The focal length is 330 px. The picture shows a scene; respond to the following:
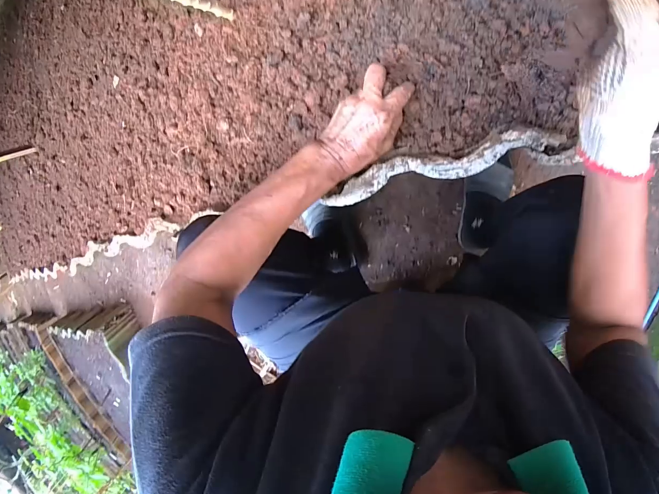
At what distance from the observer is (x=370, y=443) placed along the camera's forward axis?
0.139 metres

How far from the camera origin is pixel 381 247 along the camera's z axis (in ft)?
2.618

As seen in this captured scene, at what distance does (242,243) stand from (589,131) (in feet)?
0.999

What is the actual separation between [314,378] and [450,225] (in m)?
0.603

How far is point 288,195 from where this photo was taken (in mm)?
331

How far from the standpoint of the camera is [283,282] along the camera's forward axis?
17.46 inches

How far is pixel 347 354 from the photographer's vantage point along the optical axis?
0.739 feet

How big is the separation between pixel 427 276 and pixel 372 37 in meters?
0.555

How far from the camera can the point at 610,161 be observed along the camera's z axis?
0.471ft

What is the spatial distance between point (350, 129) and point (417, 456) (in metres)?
0.312

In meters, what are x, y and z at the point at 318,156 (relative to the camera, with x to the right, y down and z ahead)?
(-0.013, -0.098, 0.350)

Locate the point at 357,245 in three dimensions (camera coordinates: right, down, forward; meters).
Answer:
(0.068, -0.003, 0.786)

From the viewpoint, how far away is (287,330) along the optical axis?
16.72 inches

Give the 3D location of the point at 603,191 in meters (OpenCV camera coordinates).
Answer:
(0.188, -0.036, 0.168)

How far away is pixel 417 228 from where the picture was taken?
75.2 centimetres

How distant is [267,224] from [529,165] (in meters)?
0.596

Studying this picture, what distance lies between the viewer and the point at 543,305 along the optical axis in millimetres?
313
